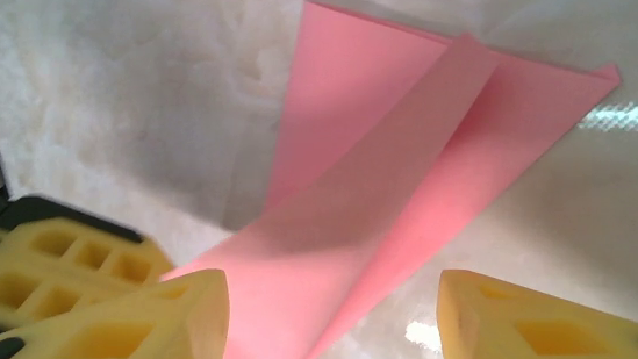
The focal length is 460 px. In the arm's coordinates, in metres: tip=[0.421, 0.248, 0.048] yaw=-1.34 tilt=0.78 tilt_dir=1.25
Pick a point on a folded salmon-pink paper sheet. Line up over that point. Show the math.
Folded salmon-pink paper sheet: pixel (388, 171)
Spot straight below the gripper: (424, 242)
Error right in the image ≈ -0.002 m
Error up in the image ≈ 0.021 m
Image right, in the arm's axes = (cos(yaw), sin(yaw)) = (cos(-1.34), sin(-1.34)) = (0.229, -0.973)
Image up, in the arm's axes = (-sin(yaw), cos(yaw)) = (0.973, 0.229)
Move = error right × image right + error up × image up = -0.002 × (0.229, -0.973) + 0.021 × (0.973, 0.229) = (0.020, 0.007) m
Target = tip + move = (0.421, 0.248) + (0.020, 0.007) = (0.441, 0.255) m
Length of the move = √(0.020² + 0.007²) = 0.021 m
Lined up before moving (within 0.02 m)? 0.021 ≥ 0.02, so no
